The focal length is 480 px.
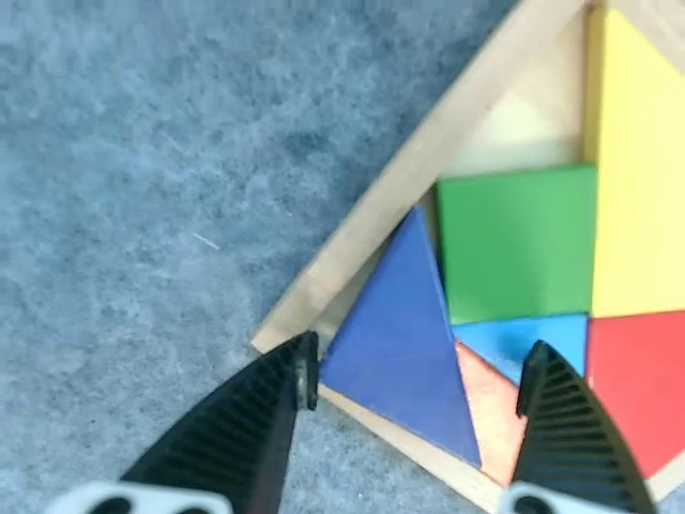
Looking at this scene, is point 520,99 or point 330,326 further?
point 330,326

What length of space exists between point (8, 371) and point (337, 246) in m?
0.10

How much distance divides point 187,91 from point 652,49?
102 millimetres

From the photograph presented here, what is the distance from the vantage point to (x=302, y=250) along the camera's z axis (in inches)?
4.91

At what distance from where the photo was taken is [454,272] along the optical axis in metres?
0.12

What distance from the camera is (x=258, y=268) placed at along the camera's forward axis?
0.13m

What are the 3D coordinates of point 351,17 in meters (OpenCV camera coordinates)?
(-0.001, -0.053, 0.108)

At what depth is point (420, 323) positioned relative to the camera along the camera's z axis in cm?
11.3

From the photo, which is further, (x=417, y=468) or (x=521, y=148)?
(x=417, y=468)

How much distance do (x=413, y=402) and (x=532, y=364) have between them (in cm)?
2.9

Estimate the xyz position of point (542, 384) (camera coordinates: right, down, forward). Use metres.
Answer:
(0.039, 0.027, 0.102)

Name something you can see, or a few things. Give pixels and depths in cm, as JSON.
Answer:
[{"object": "yellow triangle", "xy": [637, 161], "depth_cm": 10.7}, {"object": "green square", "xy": [514, 241], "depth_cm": 11.3}, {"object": "wooden tray", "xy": [420, 150], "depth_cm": 10.9}]

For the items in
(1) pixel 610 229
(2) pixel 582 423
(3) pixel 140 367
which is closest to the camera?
(2) pixel 582 423

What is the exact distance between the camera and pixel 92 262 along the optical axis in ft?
0.42

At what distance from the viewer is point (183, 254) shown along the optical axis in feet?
0.41

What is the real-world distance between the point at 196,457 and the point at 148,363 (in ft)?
0.20

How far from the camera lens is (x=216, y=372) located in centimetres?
13.6

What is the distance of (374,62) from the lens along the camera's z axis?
110 mm
